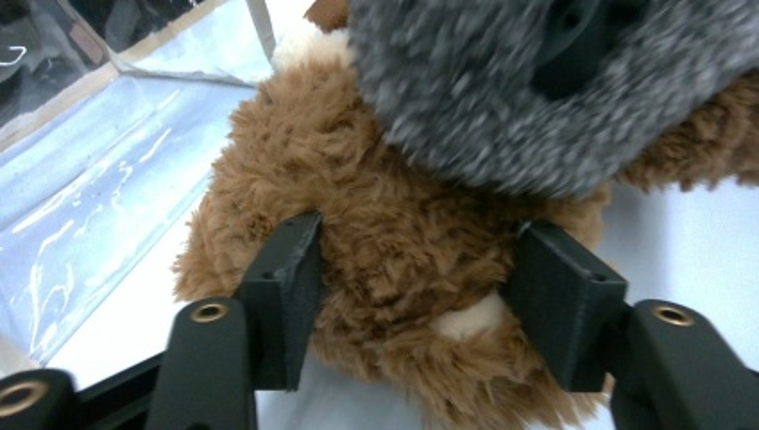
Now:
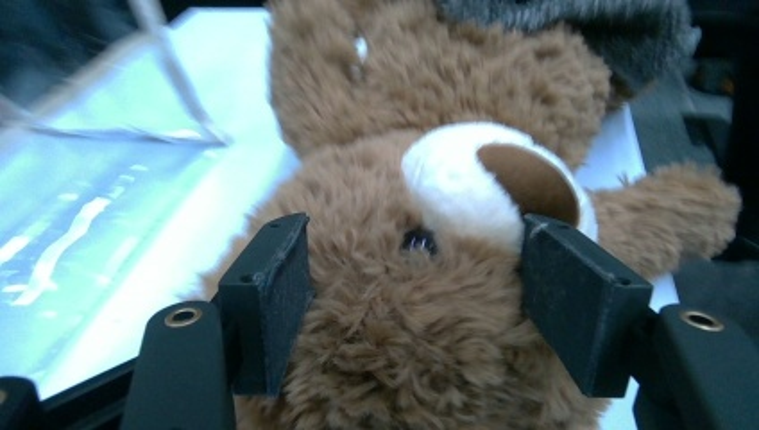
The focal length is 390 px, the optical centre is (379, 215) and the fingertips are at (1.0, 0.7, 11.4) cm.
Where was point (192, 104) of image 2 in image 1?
[271, 46]
